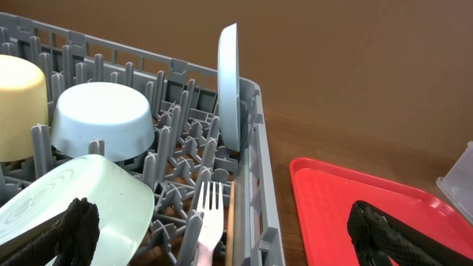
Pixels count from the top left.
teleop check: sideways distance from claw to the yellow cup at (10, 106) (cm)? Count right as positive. -19
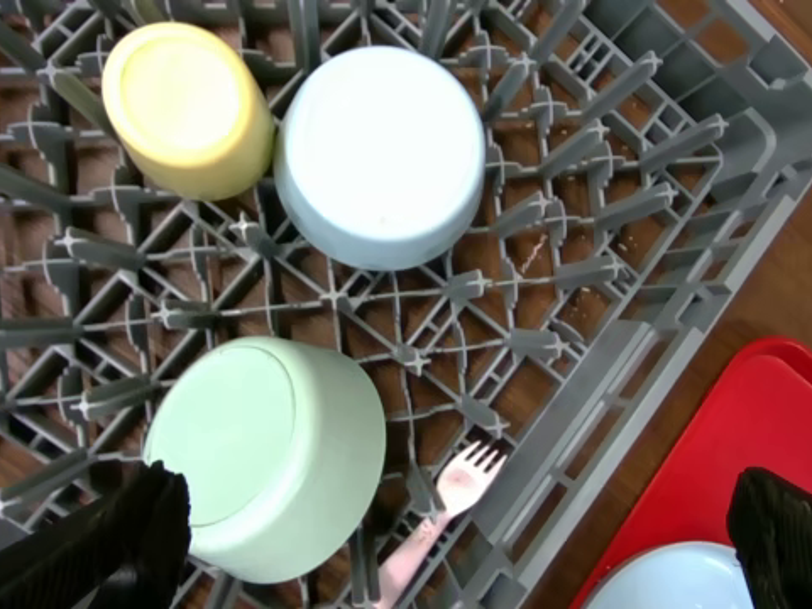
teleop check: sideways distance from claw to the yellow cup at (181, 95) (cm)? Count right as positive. -11
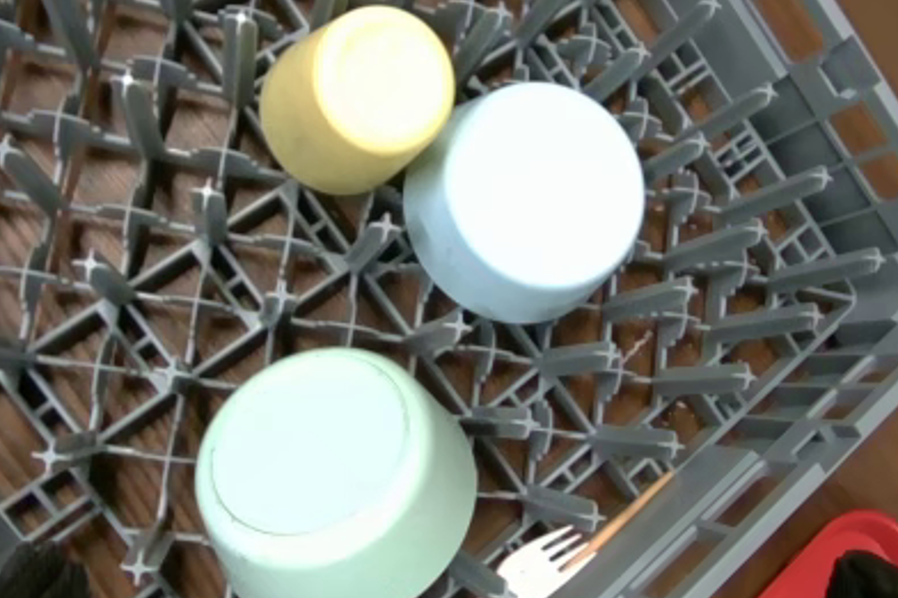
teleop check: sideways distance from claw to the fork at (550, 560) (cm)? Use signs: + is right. 4
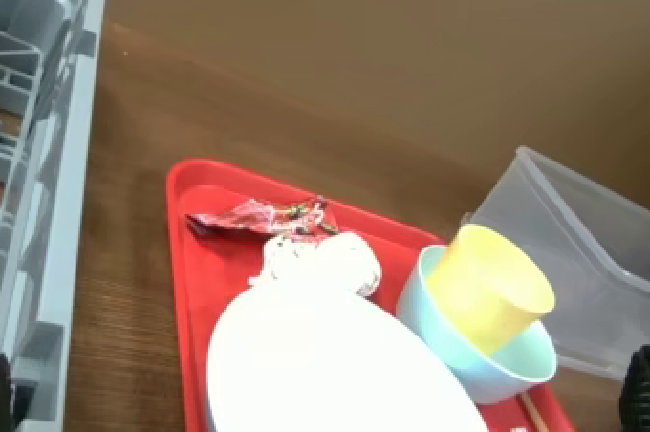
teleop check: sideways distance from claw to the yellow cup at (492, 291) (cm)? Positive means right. 11
